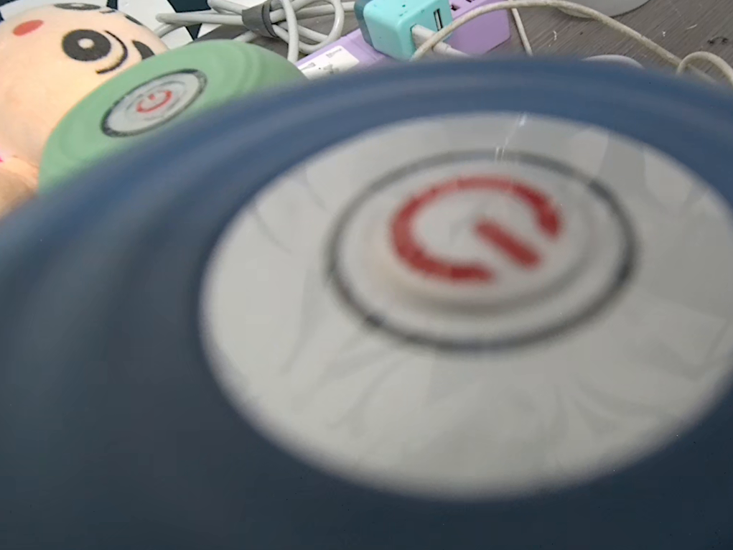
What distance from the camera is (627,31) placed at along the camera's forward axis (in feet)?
0.937

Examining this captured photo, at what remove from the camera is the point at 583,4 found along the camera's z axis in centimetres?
31.0

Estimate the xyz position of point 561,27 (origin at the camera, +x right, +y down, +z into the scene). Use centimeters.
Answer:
(13.6, -16.2, 31.8)

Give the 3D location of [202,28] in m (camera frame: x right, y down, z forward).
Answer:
(-0.148, -0.220, 0.524)

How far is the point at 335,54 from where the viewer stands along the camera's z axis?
0.335 meters

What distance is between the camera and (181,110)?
0.141 m

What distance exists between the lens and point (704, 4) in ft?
0.920

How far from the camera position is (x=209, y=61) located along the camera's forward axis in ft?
0.516

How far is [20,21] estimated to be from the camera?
0.325 meters

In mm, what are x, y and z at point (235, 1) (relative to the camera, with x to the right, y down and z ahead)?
(-124, -260, 550)

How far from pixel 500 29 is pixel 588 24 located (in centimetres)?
6.1

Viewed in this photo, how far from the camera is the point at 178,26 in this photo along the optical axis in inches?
19.90

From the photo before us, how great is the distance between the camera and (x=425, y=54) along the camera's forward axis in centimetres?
31.6
